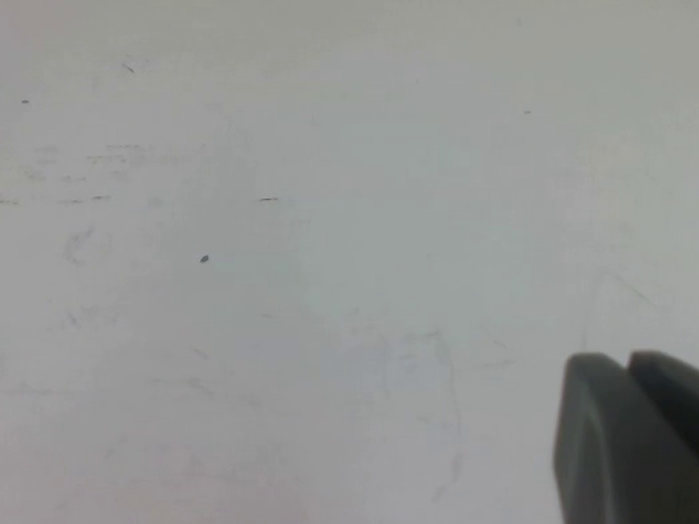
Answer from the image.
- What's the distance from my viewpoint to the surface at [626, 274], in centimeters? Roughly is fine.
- 33 centimeters.
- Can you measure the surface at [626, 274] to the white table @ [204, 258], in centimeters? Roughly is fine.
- 17 centimeters.
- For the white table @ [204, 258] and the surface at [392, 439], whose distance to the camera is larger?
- The white table @ [204, 258].
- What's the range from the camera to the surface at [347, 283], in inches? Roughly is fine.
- 13 inches.
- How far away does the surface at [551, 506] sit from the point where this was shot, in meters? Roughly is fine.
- 0.25 meters.
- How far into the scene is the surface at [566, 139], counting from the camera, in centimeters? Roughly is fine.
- 40 centimeters.
